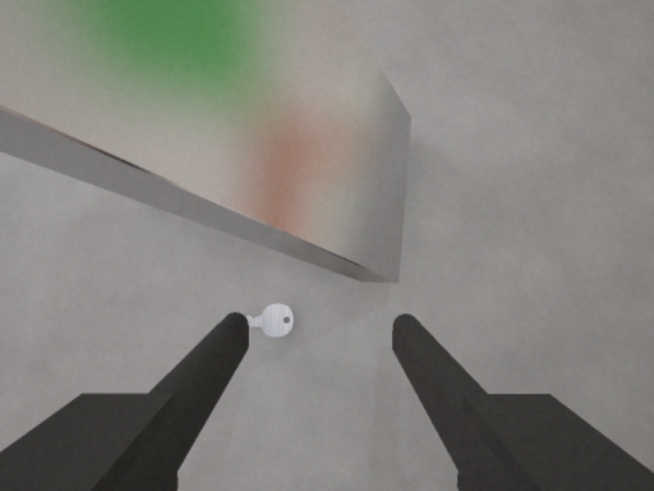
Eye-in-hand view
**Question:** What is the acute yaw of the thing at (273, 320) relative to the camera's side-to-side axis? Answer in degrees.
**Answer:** 1

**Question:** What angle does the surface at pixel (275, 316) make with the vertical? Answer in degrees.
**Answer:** 90

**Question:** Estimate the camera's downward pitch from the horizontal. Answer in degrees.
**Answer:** 75

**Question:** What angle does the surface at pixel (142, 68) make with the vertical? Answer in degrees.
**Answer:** 44

